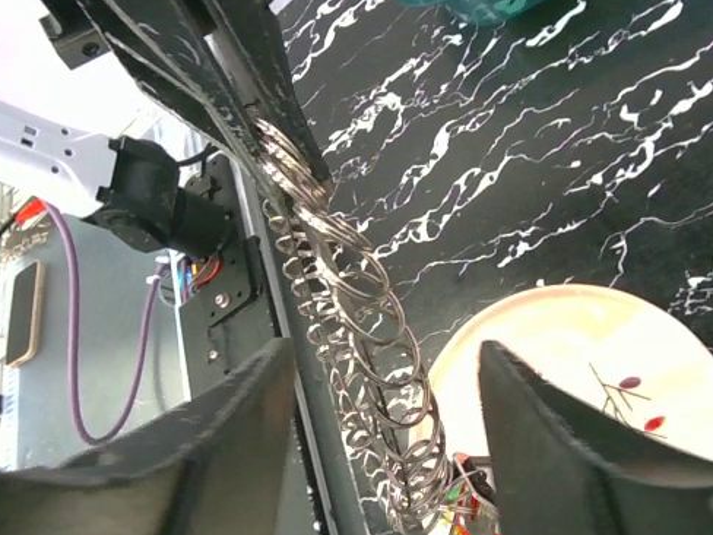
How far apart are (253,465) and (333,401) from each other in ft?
1.320

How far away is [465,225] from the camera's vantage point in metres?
0.444

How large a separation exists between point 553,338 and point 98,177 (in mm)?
388

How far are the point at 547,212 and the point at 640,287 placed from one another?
0.086m

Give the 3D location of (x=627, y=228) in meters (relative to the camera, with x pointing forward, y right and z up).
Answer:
(0.366, 0.179, 0.026)

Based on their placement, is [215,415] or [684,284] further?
[684,284]

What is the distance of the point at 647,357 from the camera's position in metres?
0.327

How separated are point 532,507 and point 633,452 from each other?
1.9 cm

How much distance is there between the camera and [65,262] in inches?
33.02

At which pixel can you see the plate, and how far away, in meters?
[607, 370], 0.341 meters

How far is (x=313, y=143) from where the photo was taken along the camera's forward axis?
16.9 cm

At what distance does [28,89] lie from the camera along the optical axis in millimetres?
781

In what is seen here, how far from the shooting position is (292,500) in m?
0.466

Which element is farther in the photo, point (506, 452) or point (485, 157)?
point (485, 157)

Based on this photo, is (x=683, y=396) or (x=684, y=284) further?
(x=684, y=284)

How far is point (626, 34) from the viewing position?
0.408 meters

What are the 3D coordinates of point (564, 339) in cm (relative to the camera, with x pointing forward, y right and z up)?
(36.2, 13.5, -4.7)

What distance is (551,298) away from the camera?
37.3 centimetres
